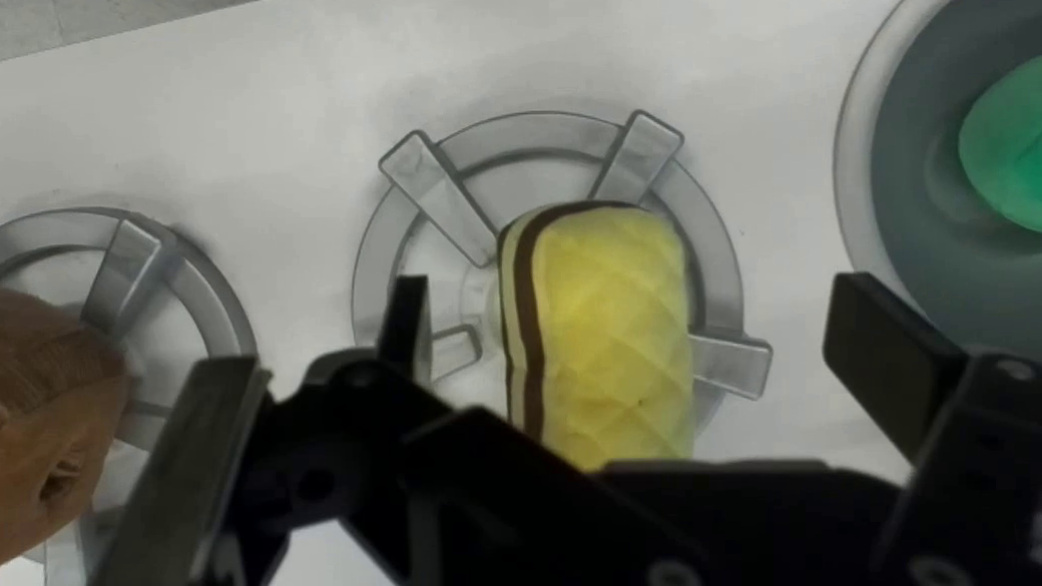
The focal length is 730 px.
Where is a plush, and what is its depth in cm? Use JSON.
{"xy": [610, 326], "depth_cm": 17.8}
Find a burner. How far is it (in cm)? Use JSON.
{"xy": [552, 129], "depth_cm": 24.3}
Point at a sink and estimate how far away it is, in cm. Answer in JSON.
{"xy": [854, 144], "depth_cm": 23.5}
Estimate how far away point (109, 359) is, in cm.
23.2
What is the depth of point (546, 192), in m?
0.25
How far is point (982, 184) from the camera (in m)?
0.26
